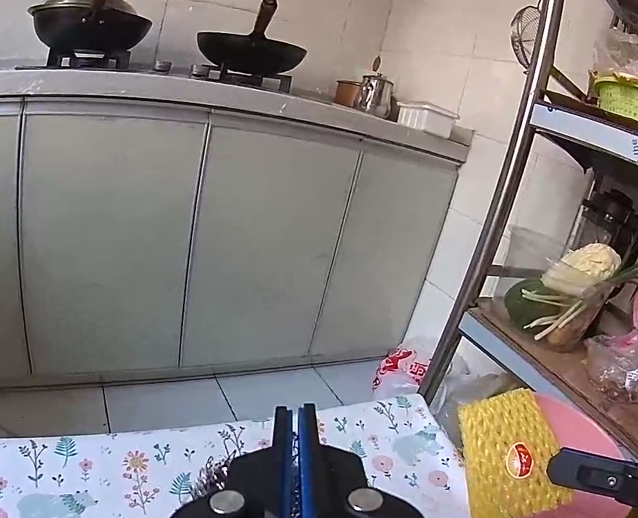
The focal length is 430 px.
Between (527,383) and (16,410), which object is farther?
(16,410)

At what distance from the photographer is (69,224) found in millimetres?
786

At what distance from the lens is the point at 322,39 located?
4.793 feet

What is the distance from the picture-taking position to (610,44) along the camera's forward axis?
537 millimetres

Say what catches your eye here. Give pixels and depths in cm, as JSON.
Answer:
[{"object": "metal shelf rack", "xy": [527, 134], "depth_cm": 64.5}, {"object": "kettle", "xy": [375, 92], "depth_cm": 130.7}, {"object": "floral bear-print cloth", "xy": [22, 498], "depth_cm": 22.7}]

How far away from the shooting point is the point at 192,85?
796 mm

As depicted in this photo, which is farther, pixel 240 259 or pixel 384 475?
pixel 240 259

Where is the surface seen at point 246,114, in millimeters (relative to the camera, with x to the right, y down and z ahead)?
(-154, -321, 890)

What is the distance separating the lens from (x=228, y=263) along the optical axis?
1.018 metres

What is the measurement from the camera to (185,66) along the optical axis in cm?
127.3

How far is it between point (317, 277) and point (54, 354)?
720 millimetres

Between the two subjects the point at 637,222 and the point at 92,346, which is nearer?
the point at 637,222

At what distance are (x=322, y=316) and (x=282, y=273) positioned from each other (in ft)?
0.698

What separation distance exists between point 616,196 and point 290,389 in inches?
39.41

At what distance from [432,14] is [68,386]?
1.681 metres

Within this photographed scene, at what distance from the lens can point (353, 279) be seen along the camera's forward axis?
4.036 ft

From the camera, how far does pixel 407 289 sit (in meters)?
1.360

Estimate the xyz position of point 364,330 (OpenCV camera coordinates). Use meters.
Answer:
(0.146, 0.228, 1.349)
